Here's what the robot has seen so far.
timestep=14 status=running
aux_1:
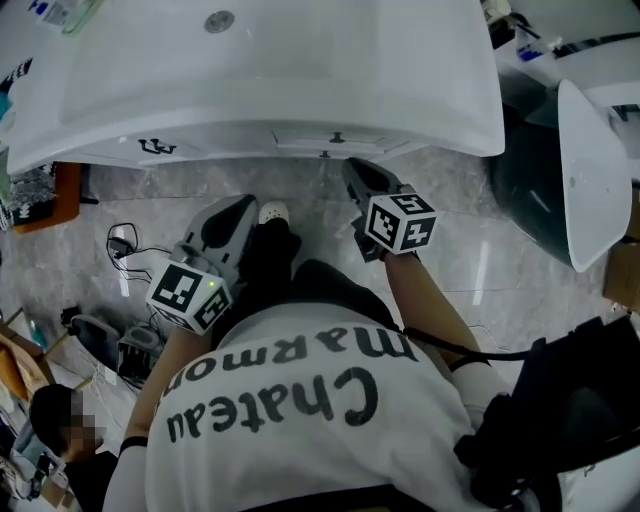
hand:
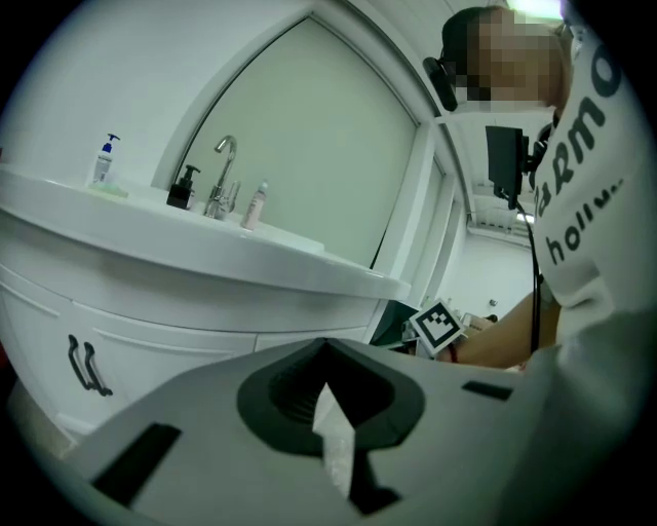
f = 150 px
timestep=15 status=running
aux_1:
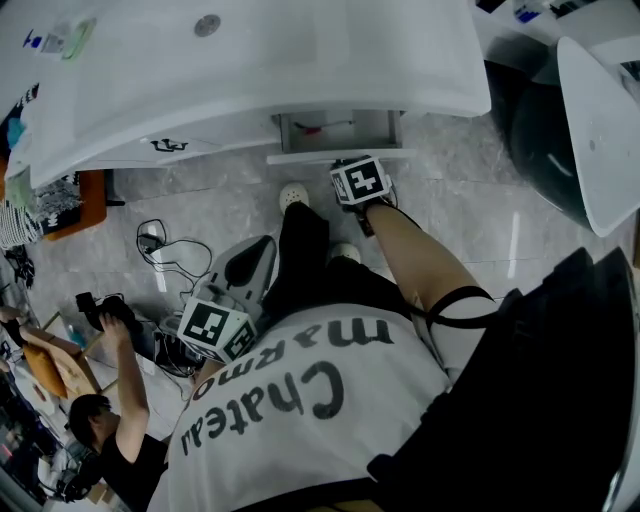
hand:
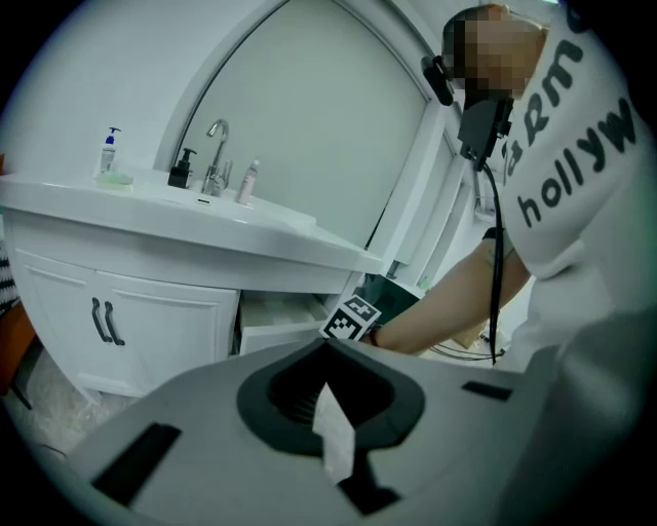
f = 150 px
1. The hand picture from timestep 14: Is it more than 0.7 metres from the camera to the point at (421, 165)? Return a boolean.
true
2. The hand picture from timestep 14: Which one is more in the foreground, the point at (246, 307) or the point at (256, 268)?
point at (256, 268)
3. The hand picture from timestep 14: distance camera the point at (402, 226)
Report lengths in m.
1.301
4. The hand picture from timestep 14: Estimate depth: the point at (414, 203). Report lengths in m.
1.248
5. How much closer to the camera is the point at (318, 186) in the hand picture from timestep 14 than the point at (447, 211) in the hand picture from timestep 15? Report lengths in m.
0.824
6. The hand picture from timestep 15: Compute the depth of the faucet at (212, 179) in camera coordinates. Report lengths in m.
0.434
